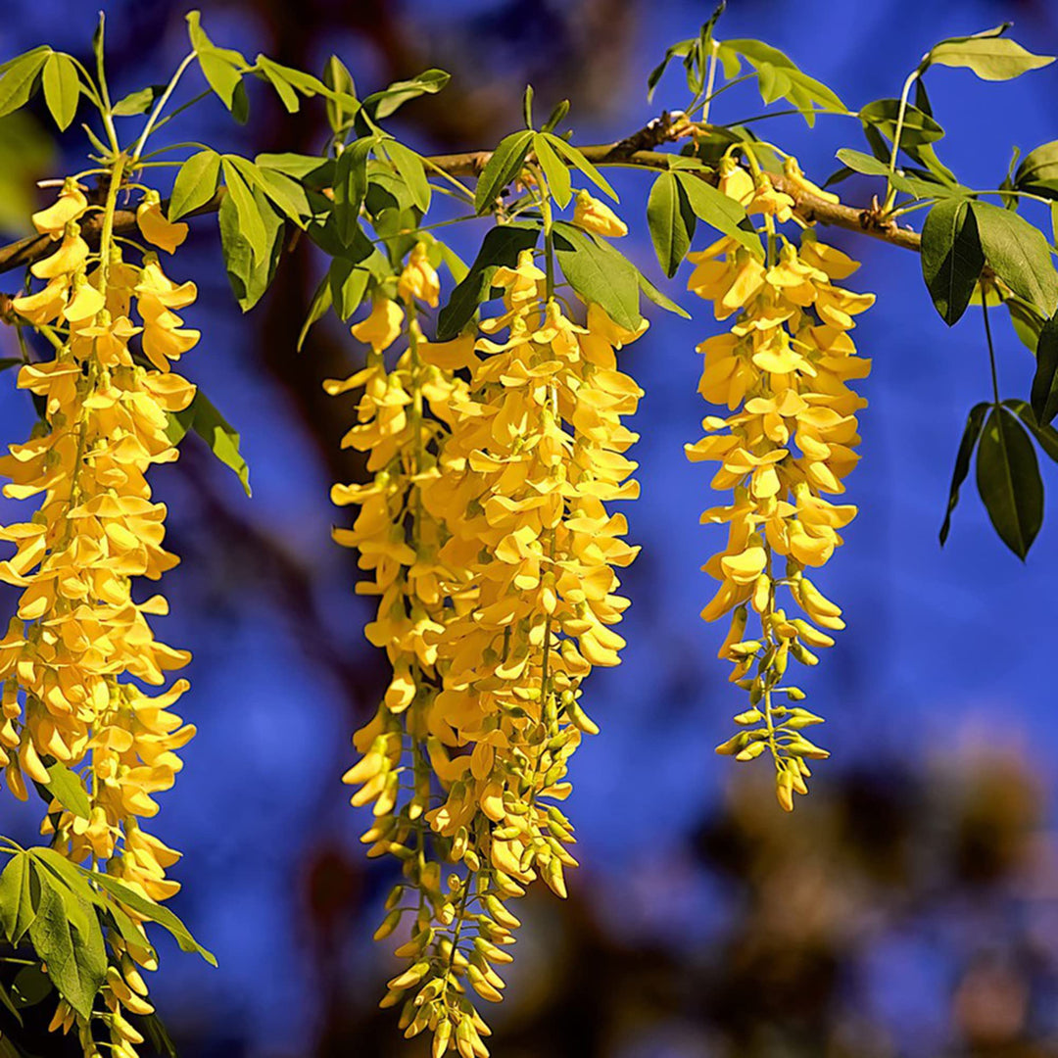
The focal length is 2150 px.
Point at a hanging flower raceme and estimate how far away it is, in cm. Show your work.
Pixel: (481, 620)
Endpoints: (444, 1052), (526, 259)
Apparent size = sqrt((526 - 444)^2 + (1052 - 259)^2) = 797 px
True size: about 23.0 cm
Depth = focal length * true size / apparent size = 2150 * 23.0 / 797 = 62.0 cm
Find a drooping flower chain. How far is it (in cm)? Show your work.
Pixel: (777, 460)
Endpoints: (782, 804), (788, 164)
Apparent size = sqrt((788 - 782)^2 + (804 - 164)^2) = 640 px
True size: about 18.2 cm
Depth = focal length * true size / apparent size = 2150 * 18.2 / 640 = 61.1 cm
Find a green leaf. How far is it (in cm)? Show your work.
Pixel: (1010, 480)
Endpoints: (997, 408), (1023, 558)
Apparent size = sqrt((1023 - 997)^2 + (558 - 408)^2) = 152 px
True size: about 5.3 cm
Depth = focal length * true size / apparent size = 2150 * 5.3 / 152 = 75.0 cm
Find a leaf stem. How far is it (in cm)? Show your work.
Pixel: (899, 131)
Endpoints: (886, 209), (915, 67)
Apparent size = sqrt((915 - 886)^2 + (209 - 67)^2) = 145 px
True size: about 4.4 cm
Depth = focal length * true size / apparent size = 2150 * 4.4 / 145 = 65.2 cm
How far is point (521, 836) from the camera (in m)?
0.607
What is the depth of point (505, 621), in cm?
59.7
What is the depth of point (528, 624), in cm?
60.0
